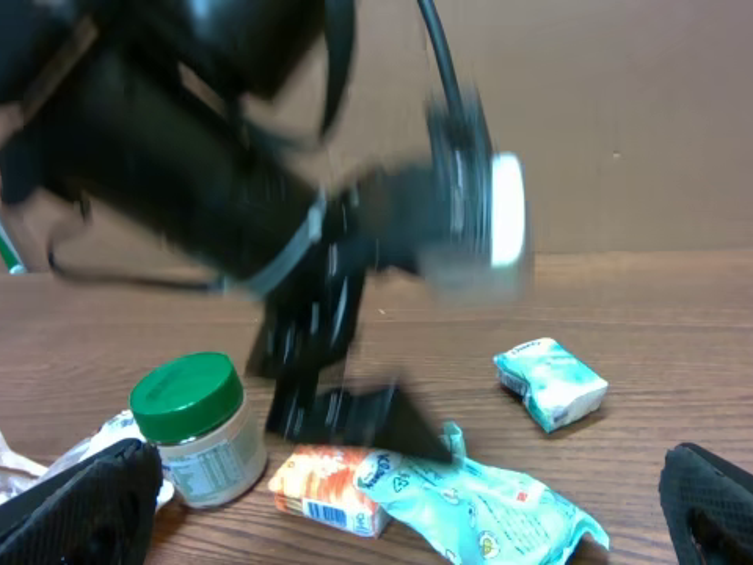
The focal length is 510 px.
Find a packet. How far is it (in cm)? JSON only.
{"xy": [559, 386], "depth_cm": 34.7}
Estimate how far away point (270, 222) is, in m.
0.187
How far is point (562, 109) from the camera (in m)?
0.546
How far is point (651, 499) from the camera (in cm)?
29.2
